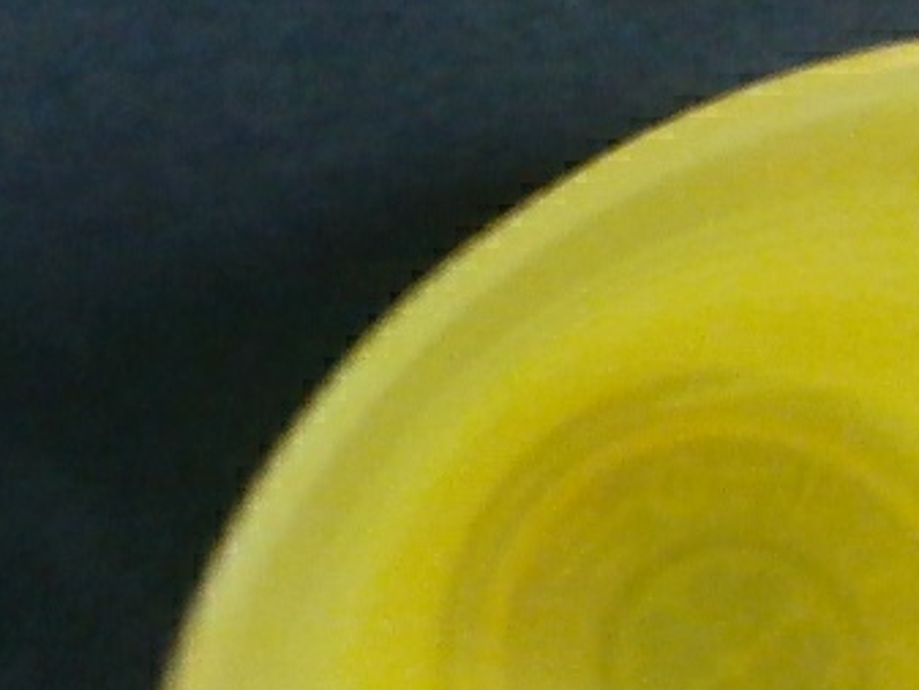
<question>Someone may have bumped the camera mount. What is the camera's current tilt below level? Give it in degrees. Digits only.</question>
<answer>89</answer>
